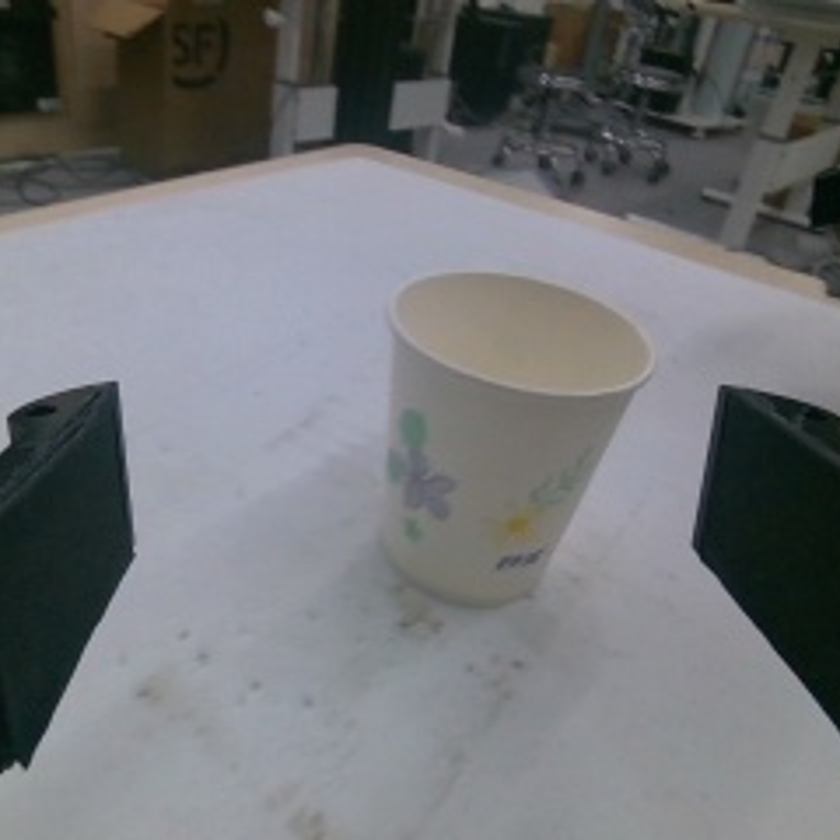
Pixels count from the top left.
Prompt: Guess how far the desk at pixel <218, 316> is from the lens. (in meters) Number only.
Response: 0.368

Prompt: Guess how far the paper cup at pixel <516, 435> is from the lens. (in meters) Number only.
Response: 0.187

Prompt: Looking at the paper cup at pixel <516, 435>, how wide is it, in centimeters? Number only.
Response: 5.8

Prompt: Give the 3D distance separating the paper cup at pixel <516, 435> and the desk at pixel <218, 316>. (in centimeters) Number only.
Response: 21.5

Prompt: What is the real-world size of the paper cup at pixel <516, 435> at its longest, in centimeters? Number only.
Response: 9.8

